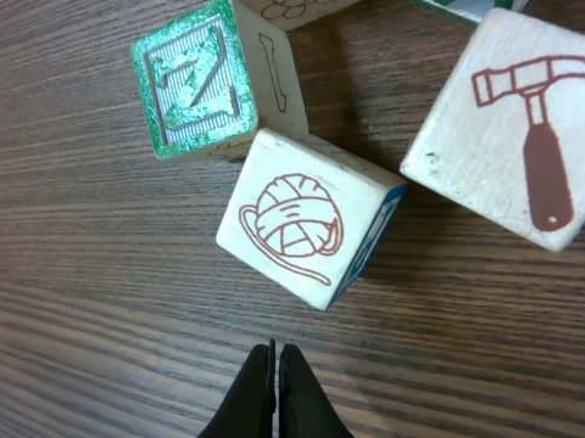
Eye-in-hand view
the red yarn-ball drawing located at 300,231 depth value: 8 cm
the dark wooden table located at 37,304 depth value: 17 cm
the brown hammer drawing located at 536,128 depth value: 6 cm
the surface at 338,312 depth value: 11 cm
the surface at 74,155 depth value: 15 cm
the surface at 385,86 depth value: 10 cm
